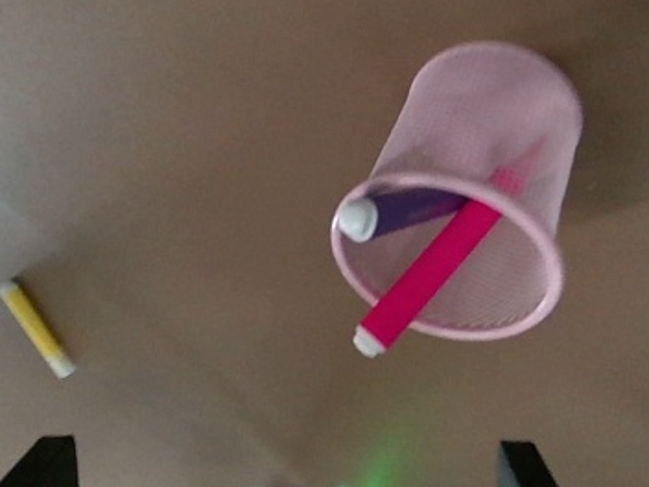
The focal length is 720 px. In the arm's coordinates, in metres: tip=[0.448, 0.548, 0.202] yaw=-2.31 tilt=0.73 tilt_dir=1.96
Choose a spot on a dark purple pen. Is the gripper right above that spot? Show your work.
Dark purple pen: at (399, 211)
Where the gripper would land: (483, 23)
Gap right in the image: about -0.006 m
Gap up in the image: about -0.016 m
Image right, in the arm's axes = (cos(yaw), sin(yaw)) = (cos(-2.31), sin(-2.31)) = (-0.674, -0.739)
Image up, in the arm's axes = (-sin(yaw), cos(yaw)) = (0.739, -0.674)
Move = gap right * image right + gap up * image up = -0.006 * (-0.674, -0.739) + (-0.016) * (0.739, -0.674) = (-0.008, 0.015) m
Goal = tip + move = (0.448, 0.548) + (-0.008, 0.015) = (0.440, 0.563) m
Length of the move = sqrt((-0.008)^2 + 0.015^2) = 0.017 m
Lined up (within 0.02 m)? 0.017 < 0.02, so yes
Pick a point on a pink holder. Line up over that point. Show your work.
Pink holder: at (487, 113)
Where the gripper would land: (483, 23)
Gap right in the image: about 0.012 m
Gap up in the image: about -0.016 m
Image right, in the arm's axes = (cos(yaw), sin(yaw)) = (cos(-2.31), sin(-2.31)) = (-0.674, -0.739)
Image up, in the arm's axes = (-sin(yaw), cos(yaw)) = (0.739, -0.674)
Move = gap right * image right + gap up * image up = 0.012 * (-0.674, -0.739) + (-0.016) * (0.739, -0.674) = (-0.020, 0.002) m
Goal = tip + move = (0.448, 0.548) + (-0.020, 0.002) = (0.428, 0.550) m
Length of the move = sqrt((-0.020)^2 + 0.002^2) = 0.02010 m
Lined up to begin with (within 0.02 m)? 0.02010 >= 0.02, so no
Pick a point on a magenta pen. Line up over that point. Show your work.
Magenta pen: at (437, 272)
Where the gripper would land: (483, 23)
Gap right in the image: about 0.011 m, ignoring height (the point only appears left of the landing spot because of the viewpoint)
Gap up in the image: about -0.039 m
Image right, in the arm's axes = (cos(yaw), sin(yaw)) = (cos(-2.31), sin(-2.31)) = (-0.674, -0.739)
Image up, in the arm's axes = (-sin(yaw), cos(yaw)) = (0.739, -0.674)
Move = gap right * image right + gap up * image up = 0.011 * (-0.674, -0.739) + (-0.039) * (0.739, -0.674) = (-0.036, 0.018) m
Goal = tip + move = (0.448, 0.548) + (-0.036, 0.018) = (0.412, 0.566) m
Length of the move = sqrt((-0.036)^2 + 0.018^2) = 0.040 m
Lined up to begin with (within 0.02 m)? 0.040 >= 0.02, so no
